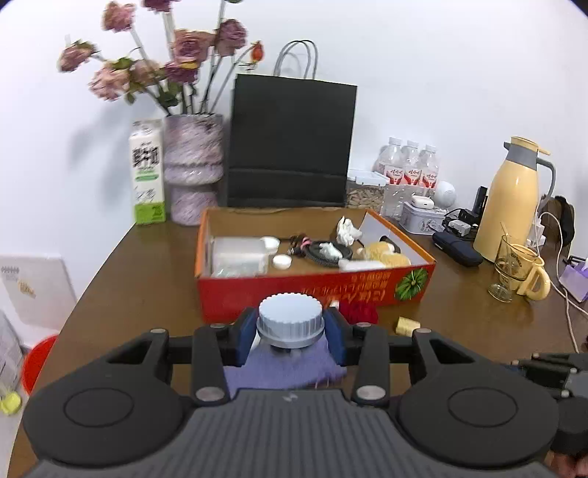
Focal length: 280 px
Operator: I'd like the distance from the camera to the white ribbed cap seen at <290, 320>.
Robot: Close to 13.2 cm.
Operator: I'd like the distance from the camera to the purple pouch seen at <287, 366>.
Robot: Close to 25.8 cm.
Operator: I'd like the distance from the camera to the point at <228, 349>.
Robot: Close to 9.5 cm.
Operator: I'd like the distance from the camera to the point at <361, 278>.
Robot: Close to 32.3 cm.
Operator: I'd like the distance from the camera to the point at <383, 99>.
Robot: Close to 59.2 cm.
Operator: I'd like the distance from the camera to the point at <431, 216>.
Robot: Close to 61.8 cm.
